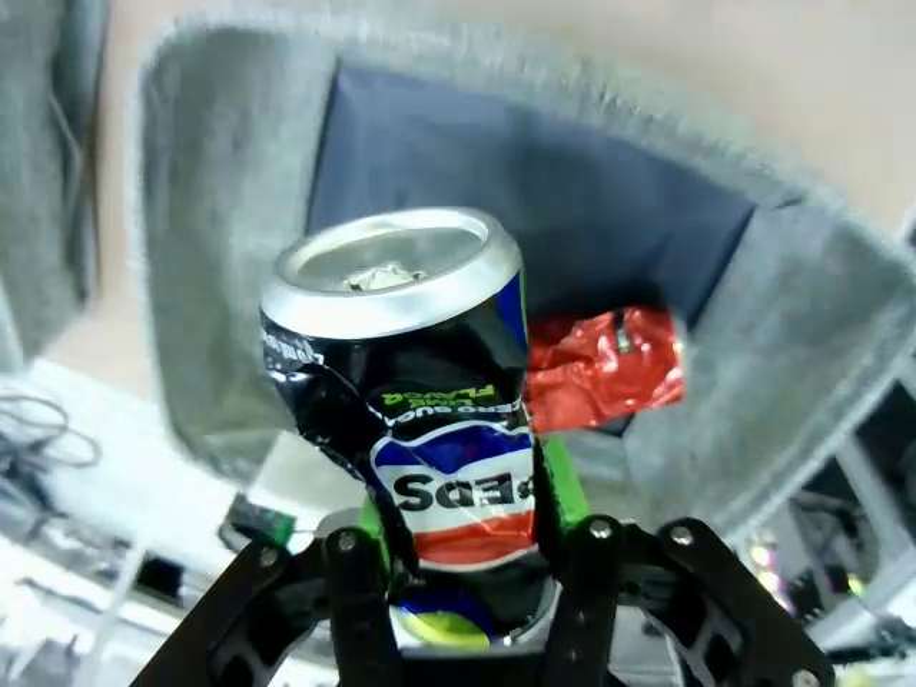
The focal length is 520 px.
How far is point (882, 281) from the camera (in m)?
0.157
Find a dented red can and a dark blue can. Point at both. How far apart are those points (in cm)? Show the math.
Dented red can: at (601, 368), depth ≈ 22.8 cm
Dark blue can: at (415, 415), depth ≈ 9.8 cm
Difference across the image ≈ 7.2 cm
Depth difference = 22.8 - 9.8 = 13.0 cm
Straight-line distance = sqrt(difference across the image^2 + depth difference^2) = sqrt(7.2^2 + 13.0^2) = 14.9 cm
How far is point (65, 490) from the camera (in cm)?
64.8
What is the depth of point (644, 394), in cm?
22.7
